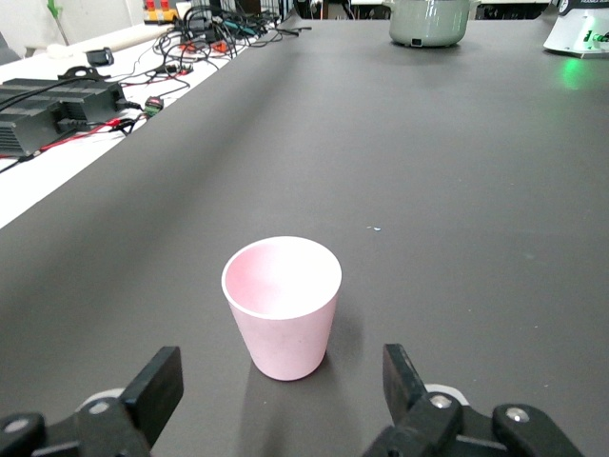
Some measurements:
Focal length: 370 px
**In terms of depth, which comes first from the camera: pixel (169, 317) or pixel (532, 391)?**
pixel (532, 391)

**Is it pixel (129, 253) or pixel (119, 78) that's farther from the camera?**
pixel (119, 78)

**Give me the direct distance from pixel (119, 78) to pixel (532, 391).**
approximately 111.1 centimeters

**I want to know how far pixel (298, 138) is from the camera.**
approximately 61.1 centimeters

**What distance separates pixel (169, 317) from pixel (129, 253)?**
approximately 10.9 centimeters

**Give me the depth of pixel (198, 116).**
approximately 71.1 centimeters

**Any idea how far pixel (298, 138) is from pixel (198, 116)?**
approximately 23.1 centimeters

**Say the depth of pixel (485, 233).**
approximately 39.6 centimeters

